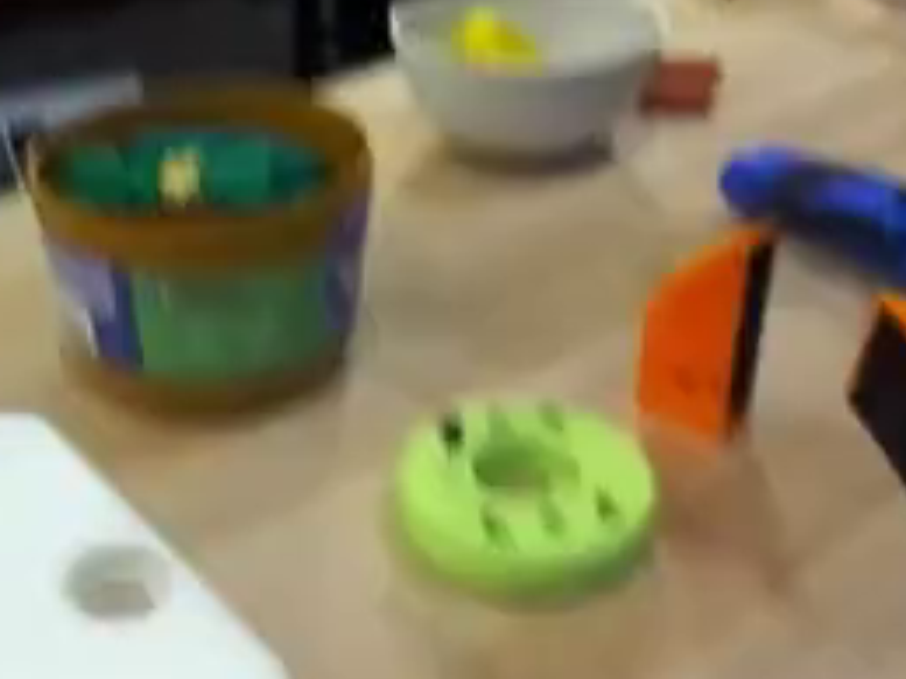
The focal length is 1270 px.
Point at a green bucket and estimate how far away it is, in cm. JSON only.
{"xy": [208, 260], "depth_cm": 46.2}
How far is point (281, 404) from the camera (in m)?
0.513
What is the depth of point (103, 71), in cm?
338.6
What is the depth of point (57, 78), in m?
3.350
